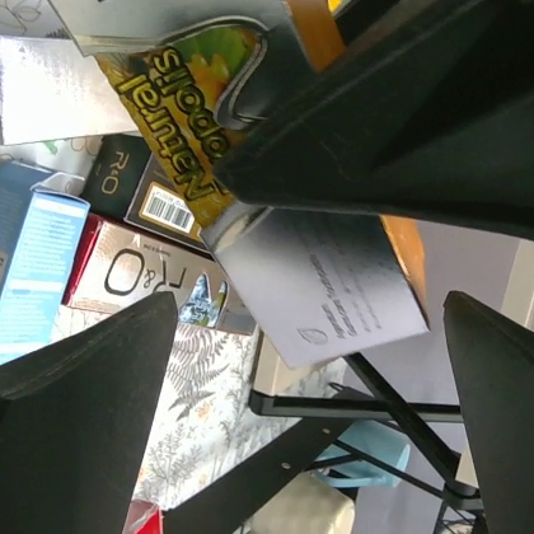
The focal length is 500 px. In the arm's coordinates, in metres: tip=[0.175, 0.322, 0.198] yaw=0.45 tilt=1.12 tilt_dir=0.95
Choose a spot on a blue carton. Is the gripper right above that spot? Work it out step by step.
Blue carton: at (24, 228)
Where the gripper would land: (307, 298)
Gap right in the image ≈ 0.003 m
Gap up in the image ≈ -0.009 m (measured in the arm's xy plane; from this camera angle, the point appears above the landing spot)
Image right, in the arm's axes = (cos(yaw), sin(yaw)) = (cos(0.45), sin(0.45)) = (0.900, 0.435)
Image up, in the arm's axes = (-sin(yaw), cos(yaw)) = (-0.435, 0.900)
Move = gap right × image right + gap up × image up = 0.003 × (0.900, 0.435) + (-0.009) × (-0.435, 0.900) = (0.007, -0.007) m
New position = tip + move = (0.175, 0.322) + (0.007, -0.007) = (0.182, 0.315) m
Length of the move = √(0.007² + (-0.007)²) = 0.010 m
Lined up (within 0.02 m)? 0.010 < 0.02, so yes
